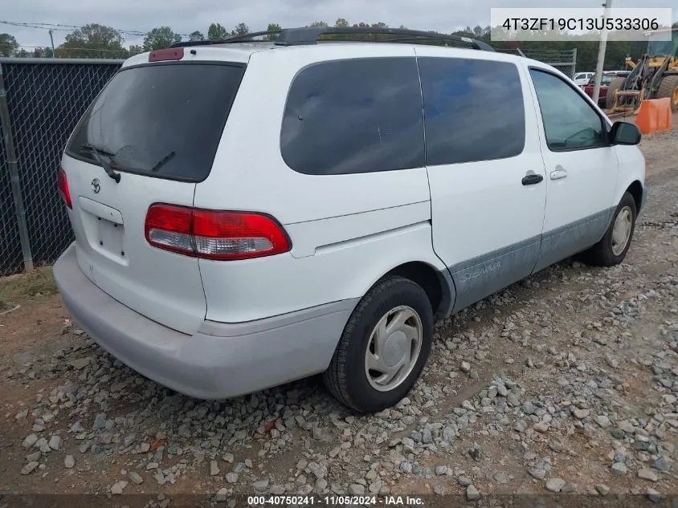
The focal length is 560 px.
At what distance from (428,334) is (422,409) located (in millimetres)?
416

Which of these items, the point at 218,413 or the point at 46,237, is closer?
the point at 218,413

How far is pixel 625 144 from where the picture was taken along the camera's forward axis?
4.52 m

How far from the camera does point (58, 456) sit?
279 centimetres

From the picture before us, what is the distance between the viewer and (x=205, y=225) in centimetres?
225

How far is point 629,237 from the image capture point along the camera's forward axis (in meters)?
5.26

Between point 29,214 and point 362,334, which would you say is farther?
point 29,214

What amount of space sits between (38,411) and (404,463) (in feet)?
6.77

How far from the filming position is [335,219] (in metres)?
2.50

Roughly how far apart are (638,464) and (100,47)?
17160 millimetres

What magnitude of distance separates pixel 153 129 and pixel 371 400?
1.72 meters

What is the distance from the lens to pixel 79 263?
3220 millimetres

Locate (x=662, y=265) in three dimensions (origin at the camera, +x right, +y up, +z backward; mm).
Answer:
(2939, -102, -5096)

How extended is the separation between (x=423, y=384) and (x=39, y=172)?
4.28 metres

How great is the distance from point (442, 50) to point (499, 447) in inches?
86.7

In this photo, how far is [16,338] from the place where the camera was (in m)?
4.05

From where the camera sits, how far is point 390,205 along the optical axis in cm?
273

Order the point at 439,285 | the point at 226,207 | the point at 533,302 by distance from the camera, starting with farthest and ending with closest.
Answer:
the point at 533,302 → the point at 439,285 → the point at 226,207

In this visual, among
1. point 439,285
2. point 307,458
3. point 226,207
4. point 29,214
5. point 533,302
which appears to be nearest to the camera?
point 226,207

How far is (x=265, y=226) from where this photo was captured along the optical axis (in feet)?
7.52

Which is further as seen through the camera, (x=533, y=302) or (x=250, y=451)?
(x=533, y=302)

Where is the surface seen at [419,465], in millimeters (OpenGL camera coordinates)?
(382, -1004, -2654)

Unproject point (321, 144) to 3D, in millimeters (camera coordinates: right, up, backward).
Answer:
(-78, 498, -2537)
